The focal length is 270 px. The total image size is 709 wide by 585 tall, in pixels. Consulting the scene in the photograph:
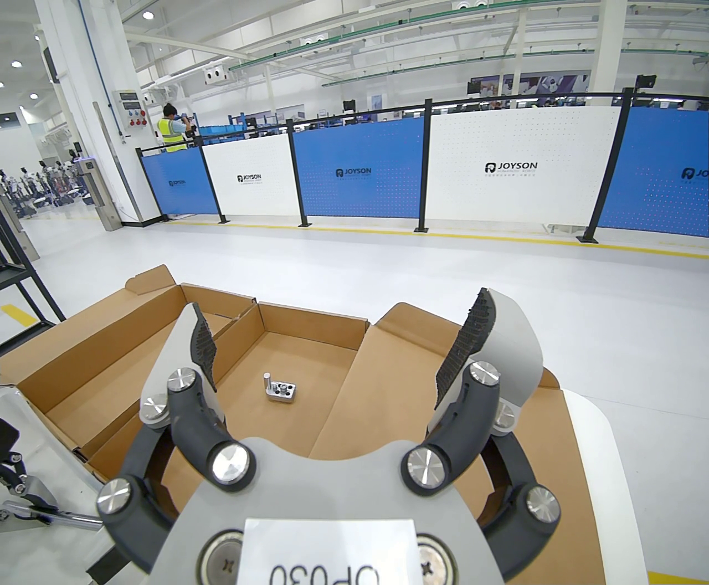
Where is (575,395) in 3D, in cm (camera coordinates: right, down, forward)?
(32.1, 14.1, 31.9)

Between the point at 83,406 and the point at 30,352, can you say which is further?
the point at 30,352

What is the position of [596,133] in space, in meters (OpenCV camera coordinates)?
(1.837, -1.055, 1.605)

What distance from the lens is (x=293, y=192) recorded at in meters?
2.838

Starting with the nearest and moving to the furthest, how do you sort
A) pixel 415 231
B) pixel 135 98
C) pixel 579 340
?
pixel 579 340 < pixel 415 231 < pixel 135 98

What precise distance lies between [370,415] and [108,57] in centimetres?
541.5

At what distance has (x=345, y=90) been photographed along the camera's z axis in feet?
18.552

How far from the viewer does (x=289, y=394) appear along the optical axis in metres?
0.370

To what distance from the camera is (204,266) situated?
236.2 cm

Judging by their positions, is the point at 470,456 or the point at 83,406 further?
the point at 83,406

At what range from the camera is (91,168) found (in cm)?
389.0

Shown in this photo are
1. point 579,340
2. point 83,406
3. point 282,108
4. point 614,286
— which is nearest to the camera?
point 83,406

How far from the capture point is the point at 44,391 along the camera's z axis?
39.7 centimetres

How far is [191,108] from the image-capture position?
5891 mm

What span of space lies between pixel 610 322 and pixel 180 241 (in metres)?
3.683

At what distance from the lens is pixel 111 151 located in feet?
12.266

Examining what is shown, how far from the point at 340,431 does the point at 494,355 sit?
0.746ft

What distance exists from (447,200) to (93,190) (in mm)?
4884

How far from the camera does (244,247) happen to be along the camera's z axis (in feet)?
8.543

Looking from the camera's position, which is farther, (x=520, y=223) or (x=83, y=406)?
(x=520, y=223)

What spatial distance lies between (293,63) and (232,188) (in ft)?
14.508

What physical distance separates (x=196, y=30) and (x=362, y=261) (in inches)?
247.15

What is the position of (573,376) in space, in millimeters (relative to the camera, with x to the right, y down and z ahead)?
(1021, 371, 1027)
